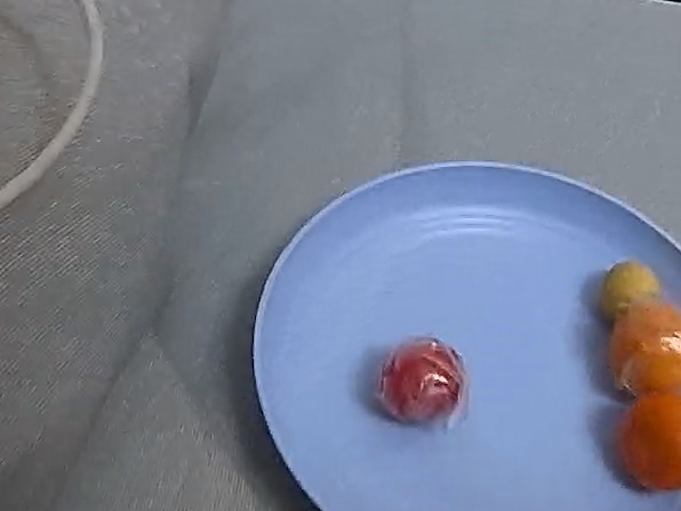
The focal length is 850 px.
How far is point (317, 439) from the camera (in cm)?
30.5
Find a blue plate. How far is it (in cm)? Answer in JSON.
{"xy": [329, 278], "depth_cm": 34.3}
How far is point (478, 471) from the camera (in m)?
0.307
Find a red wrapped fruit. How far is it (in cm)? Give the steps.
Location: (422, 381)
Opposite edges: (377, 381), (465, 381)
Size in the image = 465 - 377 = 88 px
Real size ~ 3.2 cm
Distance from the camera = focal length * real size / size in the image = 850 * 3.2 / 88 = 30.9 cm
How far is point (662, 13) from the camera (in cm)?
48.8
